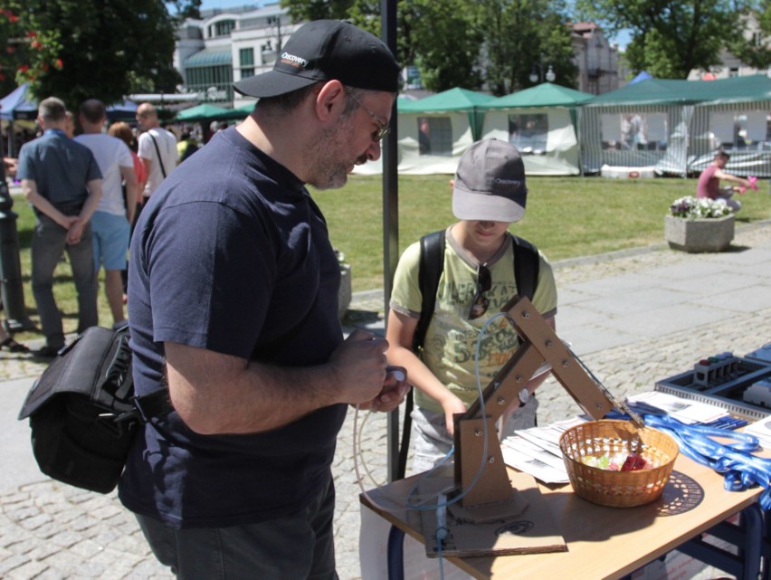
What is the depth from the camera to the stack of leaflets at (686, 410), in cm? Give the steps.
Opposite edges: (628, 398), (746, 423)
Actual size across the view ~ 39.8 cm
Size in pixels = sqrt((746 - 628)**2 + (423 - 398)**2) = 121 px
Focal length ~ 750 px
Depth = focal length * actual size / size in pixels = 750 * 39.8 / 121 = 246.7 cm
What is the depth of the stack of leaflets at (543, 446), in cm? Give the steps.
Opposite edges: (505, 462), (586, 419)
Actual size across the view ~ 25.9 cm
Size in pixels = sqrt((586 - 505)**2 + (462 - 419)**2) = 92 px
Depth = focal length * actual size / size in pixels = 750 * 25.9 / 92 = 211.1 cm
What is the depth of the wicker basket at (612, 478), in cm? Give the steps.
Opposite edges: (561, 452), (678, 452)
Actual size across the view ~ 29.5 cm
Size in pixels = 678 - 561 = 117 px
Depth = focal length * actual size / size in pixels = 750 * 29.5 / 117 = 189.1 cm
